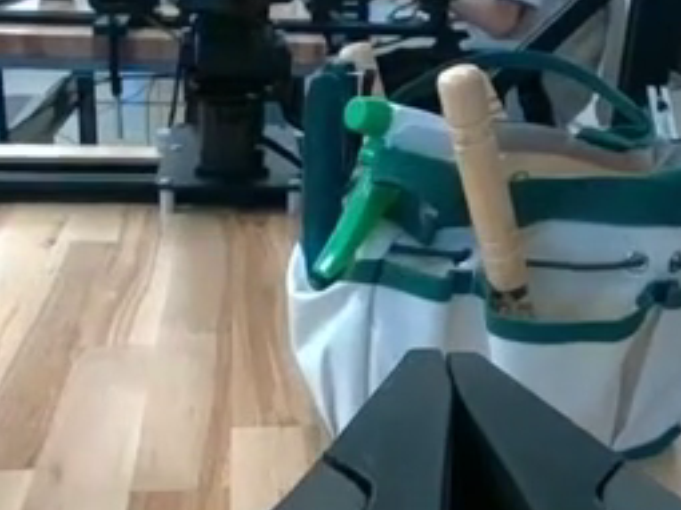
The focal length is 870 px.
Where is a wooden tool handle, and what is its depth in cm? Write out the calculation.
Pixel: (468, 94)
Edges: (459, 67), (520, 313)
Size in the image = √((520 - 459)² + (313 - 67)²) = 253 px
Physical size ≈ 10.5 cm
Depth = focal length × physical size / size in the image = 870 × 10.5 / 253 = 36.1 cm
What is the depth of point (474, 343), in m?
0.371
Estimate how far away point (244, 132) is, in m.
0.753
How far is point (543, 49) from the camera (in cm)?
76.1
